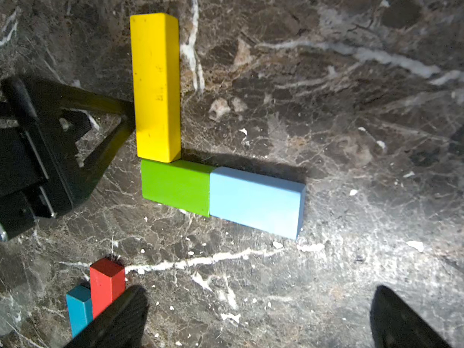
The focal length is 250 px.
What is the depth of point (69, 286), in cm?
28.8
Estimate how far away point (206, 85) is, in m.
0.17
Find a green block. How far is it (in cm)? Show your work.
Pixel: (175, 183)
Endpoints: (171, 206), (180, 160)
Span in the image = √((180 − 171)² + (206 − 160)²) = 47 px
Real span ≈ 3.2 cm
Distance = focal length × real span ÷ span in the image = 250 × 3.2 ÷ 47 = 17.0 cm
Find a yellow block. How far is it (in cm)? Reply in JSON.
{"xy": [155, 28], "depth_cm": 16.1}
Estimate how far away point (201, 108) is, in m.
0.17
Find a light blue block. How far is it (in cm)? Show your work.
Pixel: (256, 201)
Endpoints: (209, 192), (303, 212)
Span in the image = √((303 − 209)² + (212 − 192)²) = 96 px
Real span ≈ 6.0 cm
Distance = focal length × real span ÷ span in the image = 250 × 6.0 ÷ 96 = 15.6 cm
